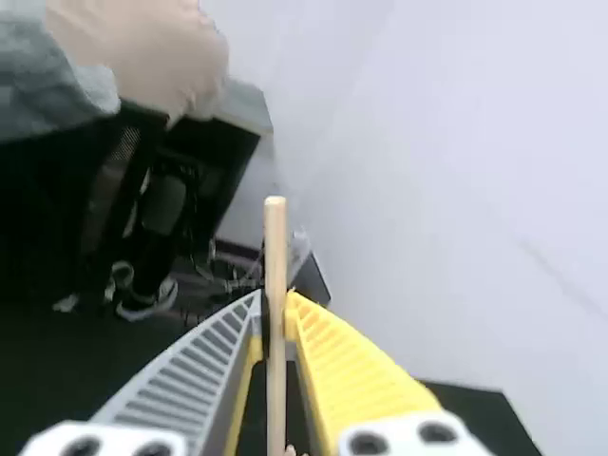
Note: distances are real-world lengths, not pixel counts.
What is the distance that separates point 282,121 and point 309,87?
14.3cm

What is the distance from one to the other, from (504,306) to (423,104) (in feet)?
1.699

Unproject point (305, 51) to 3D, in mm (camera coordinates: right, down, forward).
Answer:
(38, -549, 1393)

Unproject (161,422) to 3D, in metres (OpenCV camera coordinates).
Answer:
(-0.024, 0.036, 0.079)

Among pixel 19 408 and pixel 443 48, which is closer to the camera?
pixel 19 408

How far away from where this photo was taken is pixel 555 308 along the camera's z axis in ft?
2.275

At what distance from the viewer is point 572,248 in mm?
685

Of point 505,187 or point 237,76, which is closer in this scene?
point 505,187

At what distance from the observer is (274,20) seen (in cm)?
136.0

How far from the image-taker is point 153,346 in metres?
0.562

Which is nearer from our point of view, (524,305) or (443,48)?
(524,305)

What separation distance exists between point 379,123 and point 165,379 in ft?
3.866

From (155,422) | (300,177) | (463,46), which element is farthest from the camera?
(300,177)

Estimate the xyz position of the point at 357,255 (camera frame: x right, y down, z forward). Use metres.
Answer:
(0.177, 0.090, 1.191)

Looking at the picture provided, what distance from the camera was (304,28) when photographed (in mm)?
1364

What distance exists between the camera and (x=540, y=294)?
2.354 feet

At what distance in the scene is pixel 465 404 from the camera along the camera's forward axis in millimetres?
733

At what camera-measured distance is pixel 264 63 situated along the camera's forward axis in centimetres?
141.5

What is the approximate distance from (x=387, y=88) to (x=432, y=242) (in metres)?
0.480

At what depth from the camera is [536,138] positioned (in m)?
0.769

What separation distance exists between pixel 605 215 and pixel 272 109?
106.0cm

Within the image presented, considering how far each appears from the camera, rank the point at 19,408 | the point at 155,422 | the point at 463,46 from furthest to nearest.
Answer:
the point at 463,46 → the point at 19,408 → the point at 155,422

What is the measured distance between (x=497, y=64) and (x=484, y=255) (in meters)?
0.383
